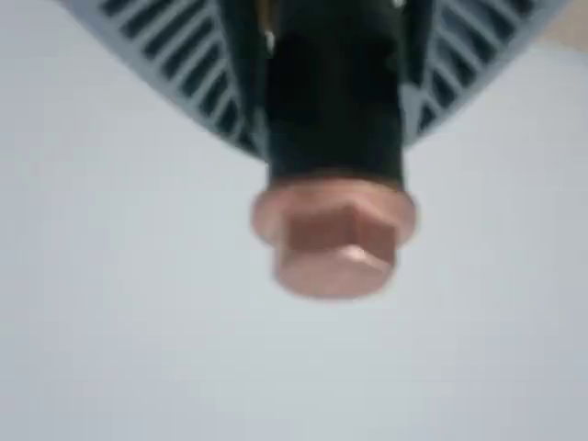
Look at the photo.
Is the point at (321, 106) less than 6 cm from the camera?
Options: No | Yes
No
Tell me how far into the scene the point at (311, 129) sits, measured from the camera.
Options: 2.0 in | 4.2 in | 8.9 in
4.2 in
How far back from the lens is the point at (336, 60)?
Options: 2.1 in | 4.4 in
4.4 in
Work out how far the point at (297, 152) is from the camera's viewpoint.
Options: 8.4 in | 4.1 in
4.1 in
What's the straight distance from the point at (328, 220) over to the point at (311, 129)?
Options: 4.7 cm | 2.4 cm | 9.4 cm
2.4 cm
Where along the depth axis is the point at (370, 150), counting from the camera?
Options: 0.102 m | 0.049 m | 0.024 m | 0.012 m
0.102 m
